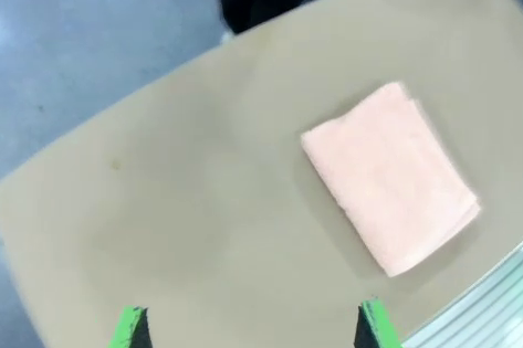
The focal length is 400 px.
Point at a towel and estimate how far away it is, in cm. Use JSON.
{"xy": [390, 174], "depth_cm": 59.1}
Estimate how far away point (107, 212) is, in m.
0.635
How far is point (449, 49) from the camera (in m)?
0.693
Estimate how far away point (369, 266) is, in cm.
62.7
